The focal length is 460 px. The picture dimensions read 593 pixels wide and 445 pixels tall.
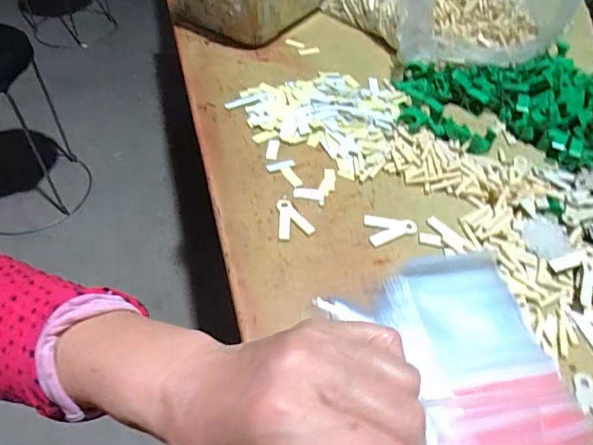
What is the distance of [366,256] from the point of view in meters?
0.39

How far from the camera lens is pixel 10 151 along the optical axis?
1.39 meters

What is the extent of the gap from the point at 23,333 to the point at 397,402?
0.22 meters

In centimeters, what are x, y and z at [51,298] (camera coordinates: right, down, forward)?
(-15.2, 4.7, 28.7)

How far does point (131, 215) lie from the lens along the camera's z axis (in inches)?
64.34

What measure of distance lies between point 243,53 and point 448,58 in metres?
0.25

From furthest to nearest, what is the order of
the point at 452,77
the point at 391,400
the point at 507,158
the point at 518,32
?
the point at 518,32 → the point at 452,77 → the point at 507,158 → the point at 391,400

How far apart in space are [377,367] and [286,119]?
1.148ft

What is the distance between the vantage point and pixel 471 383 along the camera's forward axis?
0.31 meters

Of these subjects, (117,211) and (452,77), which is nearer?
(452,77)

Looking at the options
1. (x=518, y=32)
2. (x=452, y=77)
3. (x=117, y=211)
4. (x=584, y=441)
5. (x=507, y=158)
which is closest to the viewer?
(x=584, y=441)

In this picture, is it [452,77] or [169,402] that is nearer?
[169,402]

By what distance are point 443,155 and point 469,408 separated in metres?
0.25

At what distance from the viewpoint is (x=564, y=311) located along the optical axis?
14.03 inches

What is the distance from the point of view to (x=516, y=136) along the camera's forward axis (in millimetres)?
496

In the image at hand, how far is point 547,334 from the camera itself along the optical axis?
1.120 feet

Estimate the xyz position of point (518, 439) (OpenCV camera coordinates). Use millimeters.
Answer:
(134, 130, 280)

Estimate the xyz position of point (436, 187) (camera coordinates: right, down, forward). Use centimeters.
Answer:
(13.2, -3.3, 44.0)

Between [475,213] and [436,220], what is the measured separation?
0.04 m

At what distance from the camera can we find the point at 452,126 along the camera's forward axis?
486 mm

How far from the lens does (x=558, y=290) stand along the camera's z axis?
368 mm

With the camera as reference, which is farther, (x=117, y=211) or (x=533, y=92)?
(x=117, y=211)

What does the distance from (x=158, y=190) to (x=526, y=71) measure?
137.5cm
